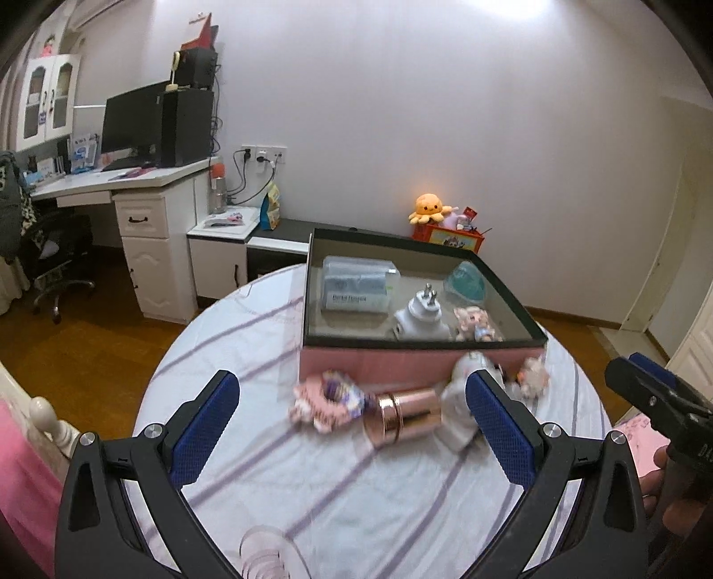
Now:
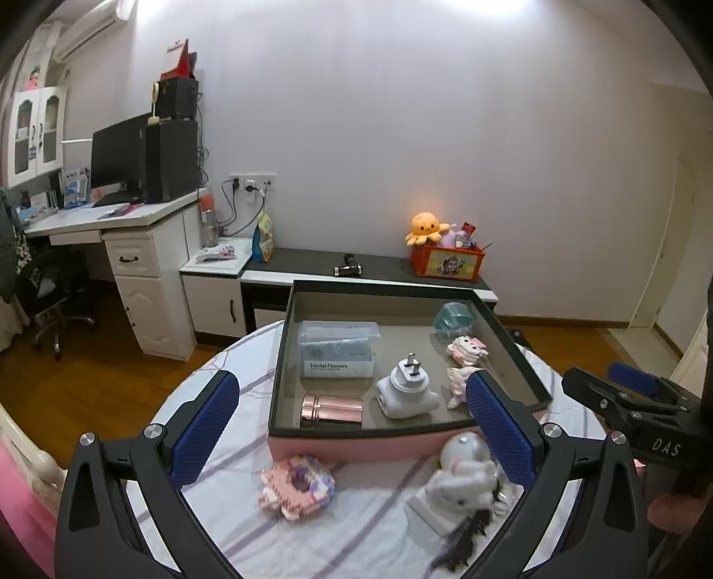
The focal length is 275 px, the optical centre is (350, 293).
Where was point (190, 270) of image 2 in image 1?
[198, 233]
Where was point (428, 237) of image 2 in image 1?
[431, 217]
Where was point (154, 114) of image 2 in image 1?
[173, 81]
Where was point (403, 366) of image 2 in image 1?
[421, 297]
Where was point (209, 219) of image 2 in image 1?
[219, 187]
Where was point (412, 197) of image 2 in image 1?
[418, 179]
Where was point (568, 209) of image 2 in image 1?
[568, 206]
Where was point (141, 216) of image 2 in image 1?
[155, 177]
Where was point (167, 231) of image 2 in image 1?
[178, 195]
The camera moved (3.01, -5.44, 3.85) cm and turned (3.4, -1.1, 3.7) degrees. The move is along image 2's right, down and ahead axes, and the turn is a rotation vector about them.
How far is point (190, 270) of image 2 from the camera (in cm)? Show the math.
Match in image 1: (198, 233)
Lens distortion: too large to triangulate
Estimated depth ≈ 106.5 cm
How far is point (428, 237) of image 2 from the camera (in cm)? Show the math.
Match in image 1: (431, 217)
Lens distortion: small
Corrected for the turn = (431, 217) rotated by (-3.4, 1.1, -3.7) degrees = (431, 229)
Disparity in y = 229 - 237 = -8 px, too small to triangulate
Estimated depth ≈ 120.9 cm
